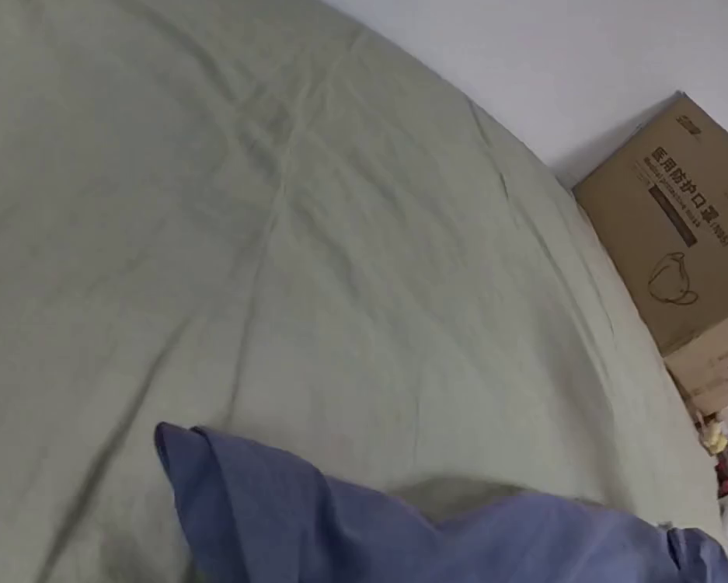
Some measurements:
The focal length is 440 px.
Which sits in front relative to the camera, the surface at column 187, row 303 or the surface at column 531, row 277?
surface at column 187, row 303
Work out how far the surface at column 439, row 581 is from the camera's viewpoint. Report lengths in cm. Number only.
14.3
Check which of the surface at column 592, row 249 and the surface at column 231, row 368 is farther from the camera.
surface at column 592, row 249
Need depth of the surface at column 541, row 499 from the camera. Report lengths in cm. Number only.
21.2
